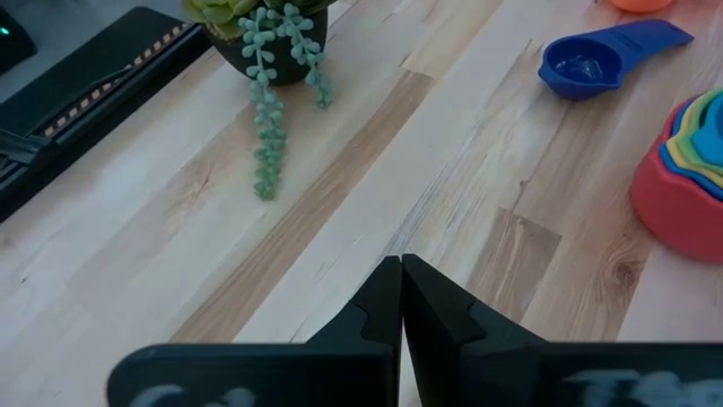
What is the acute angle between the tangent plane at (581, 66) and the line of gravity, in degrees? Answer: 82
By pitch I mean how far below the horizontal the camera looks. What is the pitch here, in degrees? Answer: 59
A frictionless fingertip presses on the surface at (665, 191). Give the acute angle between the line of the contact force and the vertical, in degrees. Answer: 80
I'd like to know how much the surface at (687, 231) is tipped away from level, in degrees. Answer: 83
